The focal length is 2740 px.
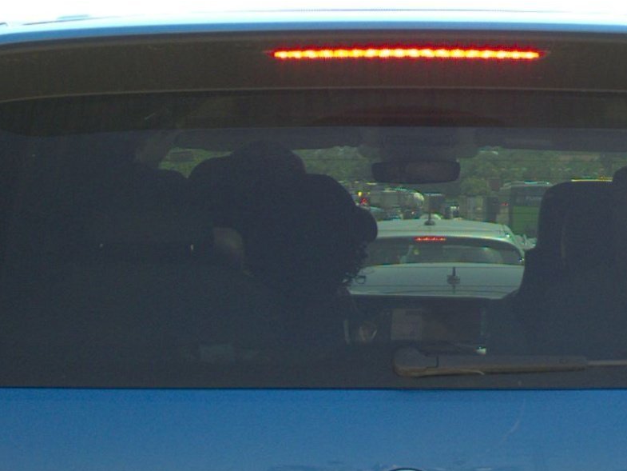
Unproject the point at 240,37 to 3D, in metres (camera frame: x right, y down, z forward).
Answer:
(-0.12, -0.32, 4.54)

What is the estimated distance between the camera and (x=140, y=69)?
4.09 meters

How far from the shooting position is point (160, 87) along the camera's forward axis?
4.10 metres

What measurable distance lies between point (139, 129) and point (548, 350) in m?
0.69

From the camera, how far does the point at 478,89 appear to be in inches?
163

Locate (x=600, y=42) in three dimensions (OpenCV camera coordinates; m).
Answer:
(0.46, -0.30, 4.34)

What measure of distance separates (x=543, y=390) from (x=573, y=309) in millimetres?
175

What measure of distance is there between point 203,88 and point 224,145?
0.09 meters

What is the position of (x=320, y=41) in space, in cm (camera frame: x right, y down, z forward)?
(1, -33, 469)

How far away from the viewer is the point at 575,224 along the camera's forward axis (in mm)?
4166

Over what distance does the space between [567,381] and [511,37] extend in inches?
26.6

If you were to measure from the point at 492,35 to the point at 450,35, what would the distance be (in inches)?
6.3

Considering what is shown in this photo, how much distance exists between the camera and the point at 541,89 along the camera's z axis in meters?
4.13

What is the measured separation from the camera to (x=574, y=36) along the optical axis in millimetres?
4467

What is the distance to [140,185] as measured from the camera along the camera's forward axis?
4.14 m

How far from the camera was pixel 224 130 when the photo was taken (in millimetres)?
4130

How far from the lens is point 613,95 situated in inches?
160

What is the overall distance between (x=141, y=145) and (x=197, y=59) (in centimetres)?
18
